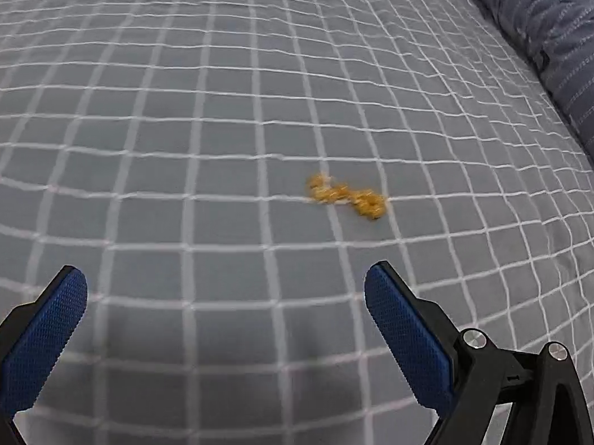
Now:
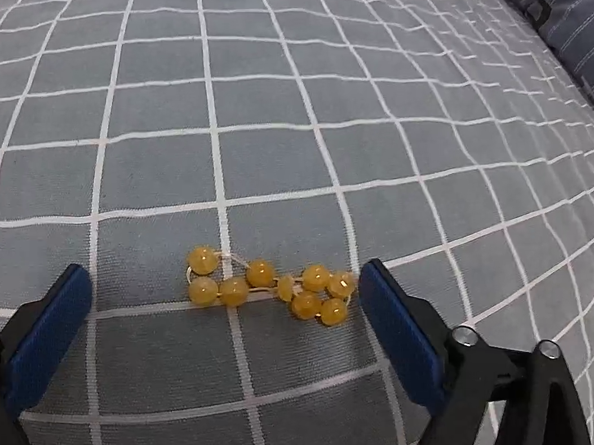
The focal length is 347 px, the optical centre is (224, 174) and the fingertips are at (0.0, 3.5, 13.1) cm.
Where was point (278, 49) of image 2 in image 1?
[346, 85]
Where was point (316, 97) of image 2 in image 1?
[368, 116]
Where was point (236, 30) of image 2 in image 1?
[320, 70]
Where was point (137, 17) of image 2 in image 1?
[258, 53]
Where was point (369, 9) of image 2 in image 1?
[402, 61]
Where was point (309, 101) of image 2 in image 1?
[365, 123]
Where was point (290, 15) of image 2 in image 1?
[352, 63]
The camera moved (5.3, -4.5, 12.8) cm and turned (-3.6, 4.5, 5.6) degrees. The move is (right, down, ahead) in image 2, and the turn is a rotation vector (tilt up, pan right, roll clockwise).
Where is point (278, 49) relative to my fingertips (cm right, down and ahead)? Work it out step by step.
Same point in image 1: (346, 85)
Lens distortion: too large to triangulate
Depth ≈ 19.4 cm
Right of the camera ≈ 3.2 cm
Down from the camera ≈ -7.4 cm
Offset = (right, down, depth) - fingertips = (3.2, -7.4, 19.4) - (0.0, 3.5, 13.1) = (3.2, -10.9, 6.3) cm
If I closed now, would that point be between the fingertips? no
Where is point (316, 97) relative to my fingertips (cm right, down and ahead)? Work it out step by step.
Same point in image 1: (368, 116)
Lens distortion: too large to triangulate
Depth ≈ 17.2 cm
Right of the camera ≈ 4.8 cm
Down from the camera ≈ -4.0 cm
Offset = (right, down, depth) - fingertips = (4.8, -4.0, 17.2) - (0.0, 3.5, 13.1) = (4.8, -7.5, 4.1) cm
If I closed now, would that point be between the fingertips? no
